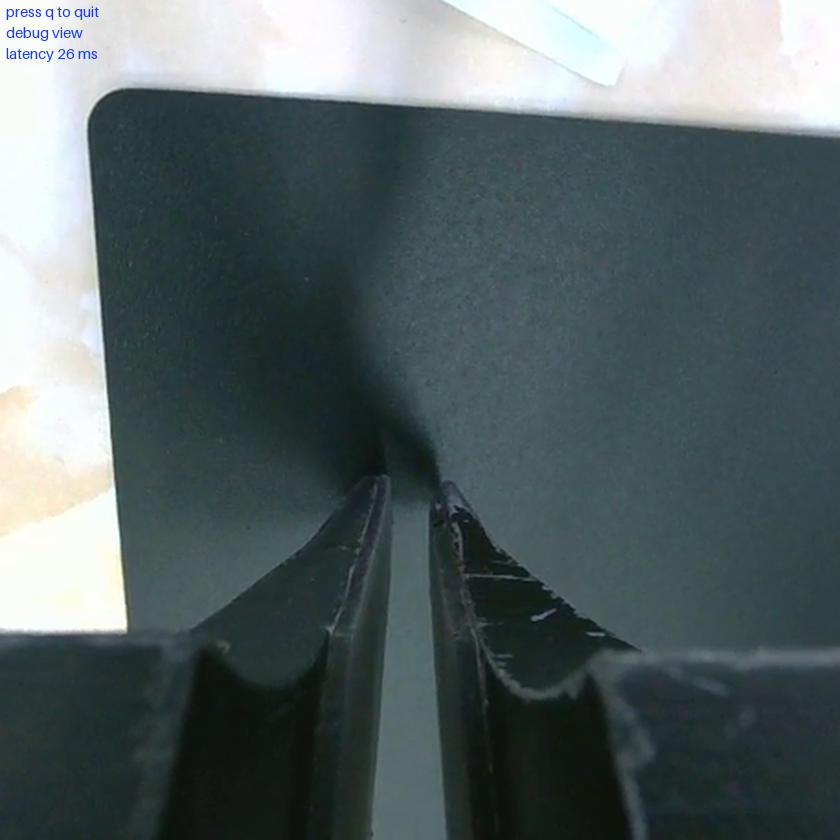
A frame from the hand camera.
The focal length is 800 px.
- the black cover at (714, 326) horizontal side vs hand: Right
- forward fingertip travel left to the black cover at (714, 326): 1 inch
